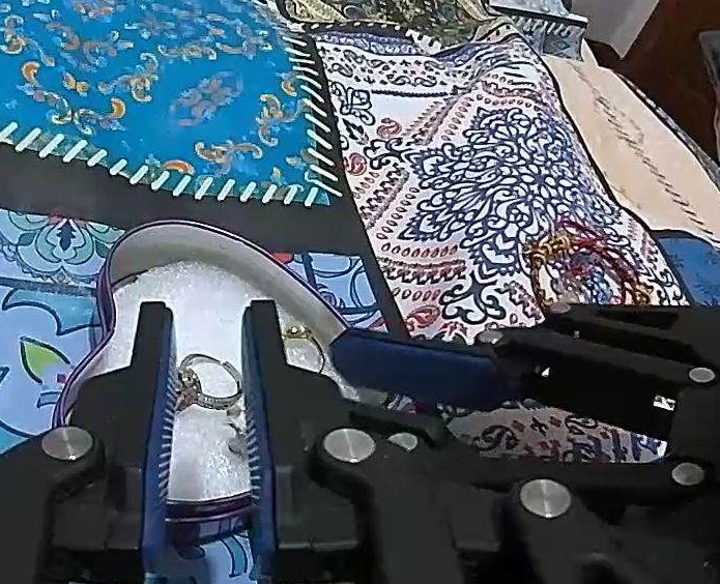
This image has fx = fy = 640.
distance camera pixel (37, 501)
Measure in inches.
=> ~2.7 in
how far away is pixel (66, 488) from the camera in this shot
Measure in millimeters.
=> ~73 mm
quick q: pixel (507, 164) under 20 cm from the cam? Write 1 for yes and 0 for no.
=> 0
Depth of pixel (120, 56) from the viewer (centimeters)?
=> ~28.9 cm
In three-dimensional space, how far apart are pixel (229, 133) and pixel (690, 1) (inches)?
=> ~87.4 in
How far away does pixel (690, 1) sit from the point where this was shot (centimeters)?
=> ~188.2 cm
